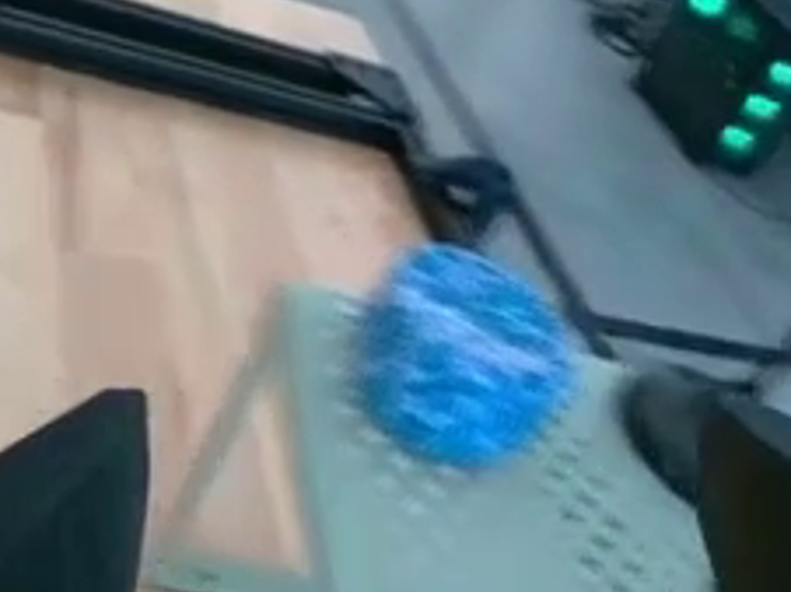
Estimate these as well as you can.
[request] width of the round patterned bowl located at <460, 341>? In cm, please. Roughly is fine. Answer in a sentence.
[reply] From the image, the width of the round patterned bowl located at <460, 341> is estimated at 6 cm.
